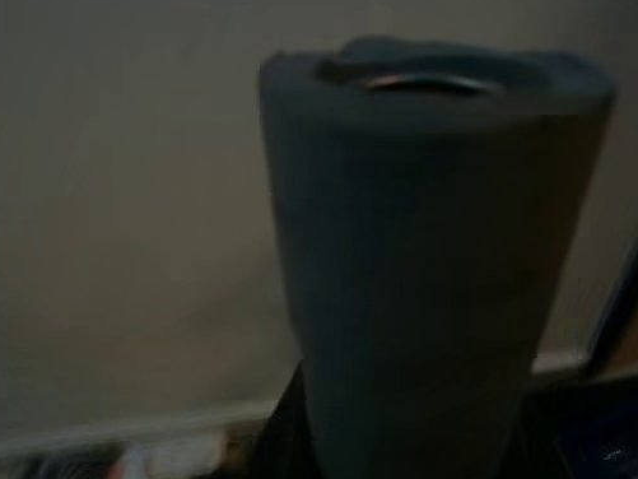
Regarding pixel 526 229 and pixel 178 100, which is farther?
pixel 178 100

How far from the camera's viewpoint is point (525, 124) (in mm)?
46

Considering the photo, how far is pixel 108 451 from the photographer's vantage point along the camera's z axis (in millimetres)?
697

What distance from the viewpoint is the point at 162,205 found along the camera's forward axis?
37.2 cm

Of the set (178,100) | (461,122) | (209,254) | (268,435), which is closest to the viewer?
(461,122)

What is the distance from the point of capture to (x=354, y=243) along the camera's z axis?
54mm

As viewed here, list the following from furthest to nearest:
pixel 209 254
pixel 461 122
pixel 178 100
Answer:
pixel 209 254 → pixel 178 100 → pixel 461 122

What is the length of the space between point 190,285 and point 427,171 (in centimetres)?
42.2

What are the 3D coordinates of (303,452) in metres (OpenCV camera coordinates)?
(-0.002, 0.028, 0.067)

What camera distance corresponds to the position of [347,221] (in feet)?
0.170

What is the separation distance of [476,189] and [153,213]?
1.163ft

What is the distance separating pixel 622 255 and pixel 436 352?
51.5 cm

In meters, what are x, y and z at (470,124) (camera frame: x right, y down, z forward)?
(0.013, -0.010, 0.045)

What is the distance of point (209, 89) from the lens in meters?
0.301

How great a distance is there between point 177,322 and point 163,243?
0.399ft

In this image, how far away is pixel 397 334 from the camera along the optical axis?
0.060 metres

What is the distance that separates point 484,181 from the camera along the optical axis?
4.9 centimetres

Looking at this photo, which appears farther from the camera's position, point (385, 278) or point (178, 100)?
point (178, 100)

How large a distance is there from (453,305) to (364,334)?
0.037ft

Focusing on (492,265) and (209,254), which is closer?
(492,265)

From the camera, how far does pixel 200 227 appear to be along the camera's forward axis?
1.286ft

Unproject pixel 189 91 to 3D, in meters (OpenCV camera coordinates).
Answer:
(-0.075, -0.086, 0.302)
